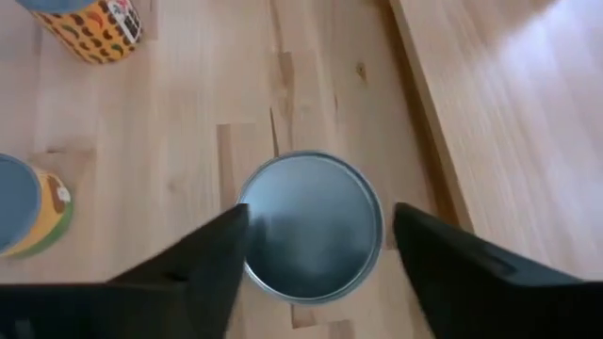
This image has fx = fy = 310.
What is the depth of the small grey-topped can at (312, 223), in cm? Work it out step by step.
Physical size ≈ 6.7 cm
Opposite edges: (305, 152), (320, 303)
Size in pixels = √((320 - 305)² + (303 - 152)²) = 152 px
Depth = focal length · physical size / size in pixels = 310 · 6.7 / 152 = 13.7 cm
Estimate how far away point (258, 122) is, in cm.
24.6
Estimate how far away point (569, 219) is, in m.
0.21
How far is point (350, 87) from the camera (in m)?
0.26
